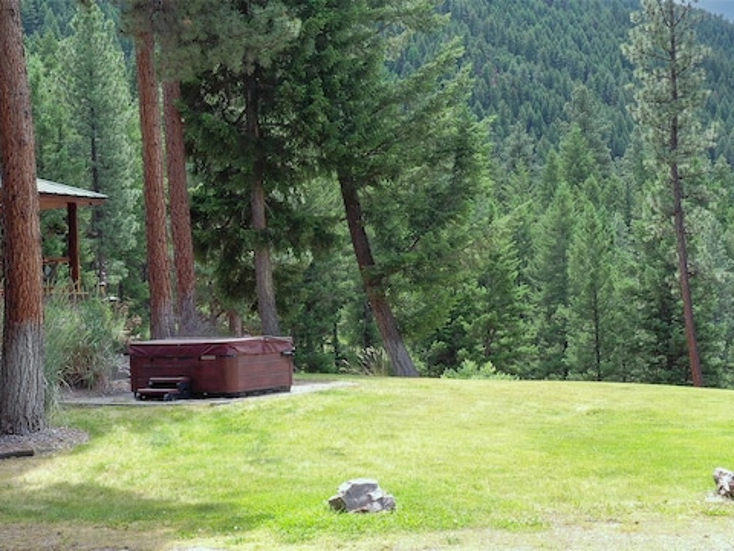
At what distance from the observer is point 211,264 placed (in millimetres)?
20351

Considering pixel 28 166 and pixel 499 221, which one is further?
pixel 499 221

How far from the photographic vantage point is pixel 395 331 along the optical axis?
20.2 m

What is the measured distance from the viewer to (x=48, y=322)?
40.7 ft

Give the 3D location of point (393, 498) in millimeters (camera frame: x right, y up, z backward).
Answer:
(188, -1572, -6709)

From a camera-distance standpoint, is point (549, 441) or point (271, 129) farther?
point (271, 129)

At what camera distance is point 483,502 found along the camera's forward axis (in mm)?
6880

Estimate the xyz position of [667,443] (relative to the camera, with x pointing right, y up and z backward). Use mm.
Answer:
(2963, -1653, -9465)

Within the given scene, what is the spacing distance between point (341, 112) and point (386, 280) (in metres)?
3.53

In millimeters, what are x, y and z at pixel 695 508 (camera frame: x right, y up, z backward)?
(2321, -1651, -6798)

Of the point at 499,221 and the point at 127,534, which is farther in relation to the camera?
the point at 499,221

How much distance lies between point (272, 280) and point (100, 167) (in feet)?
62.4

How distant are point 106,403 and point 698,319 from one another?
28354 mm

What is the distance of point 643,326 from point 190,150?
22.6m

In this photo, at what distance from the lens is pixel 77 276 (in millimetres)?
20361

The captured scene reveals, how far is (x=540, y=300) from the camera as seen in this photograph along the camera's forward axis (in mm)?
47728

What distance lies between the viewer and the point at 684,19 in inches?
1216

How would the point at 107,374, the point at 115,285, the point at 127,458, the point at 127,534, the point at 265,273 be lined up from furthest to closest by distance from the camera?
1. the point at 115,285
2. the point at 265,273
3. the point at 107,374
4. the point at 127,458
5. the point at 127,534

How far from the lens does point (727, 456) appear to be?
873cm

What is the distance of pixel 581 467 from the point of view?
8216 millimetres

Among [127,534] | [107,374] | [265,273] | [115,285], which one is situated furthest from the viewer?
[115,285]

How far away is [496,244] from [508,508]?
45.7 ft

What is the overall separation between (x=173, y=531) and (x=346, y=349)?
31499 millimetres
